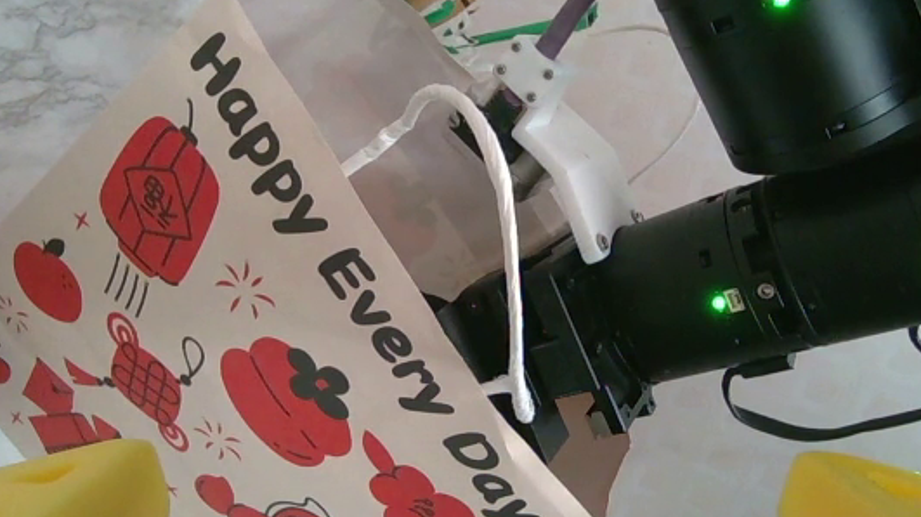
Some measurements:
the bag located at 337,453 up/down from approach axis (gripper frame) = 10.6cm down
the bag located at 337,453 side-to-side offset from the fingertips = 5.0cm to the left
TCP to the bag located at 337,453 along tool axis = 11.1cm
